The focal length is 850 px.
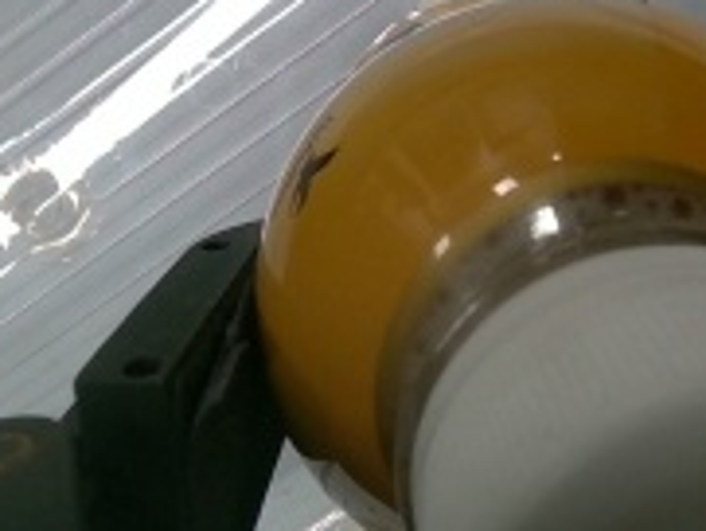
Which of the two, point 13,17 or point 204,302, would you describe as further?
point 13,17

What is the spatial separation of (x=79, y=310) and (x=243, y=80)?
7.1 cm

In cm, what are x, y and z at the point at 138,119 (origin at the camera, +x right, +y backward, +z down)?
(-5.0, -20.8, -3.5)

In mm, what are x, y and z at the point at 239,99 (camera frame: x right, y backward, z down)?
(-26, -206, -40)

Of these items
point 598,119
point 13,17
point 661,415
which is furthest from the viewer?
point 13,17

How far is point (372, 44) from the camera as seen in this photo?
20.1cm

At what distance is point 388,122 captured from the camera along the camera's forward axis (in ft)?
0.248

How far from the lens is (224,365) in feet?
0.274

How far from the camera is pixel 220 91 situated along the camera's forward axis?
0.675 feet

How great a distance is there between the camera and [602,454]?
46 millimetres

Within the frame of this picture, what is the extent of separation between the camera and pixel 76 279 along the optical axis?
0.220 meters

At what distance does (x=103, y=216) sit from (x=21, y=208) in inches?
0.76

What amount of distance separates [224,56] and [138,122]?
1.03 inches

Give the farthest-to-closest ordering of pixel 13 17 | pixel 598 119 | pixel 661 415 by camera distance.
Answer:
pixel 13 17, pixel 598 119, pixel 661 415

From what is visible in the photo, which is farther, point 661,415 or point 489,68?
point 489,68

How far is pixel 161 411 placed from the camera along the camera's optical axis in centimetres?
7.3

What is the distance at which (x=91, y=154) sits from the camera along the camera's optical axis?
0.693ft

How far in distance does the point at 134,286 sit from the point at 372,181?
6.10 inches

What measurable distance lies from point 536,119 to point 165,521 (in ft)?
0.153

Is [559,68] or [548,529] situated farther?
[559,68]

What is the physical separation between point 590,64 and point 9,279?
0.599ft

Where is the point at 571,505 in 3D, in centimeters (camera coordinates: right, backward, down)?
(1.2, -4.7, 1.4)

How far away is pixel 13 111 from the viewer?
0.209 metres
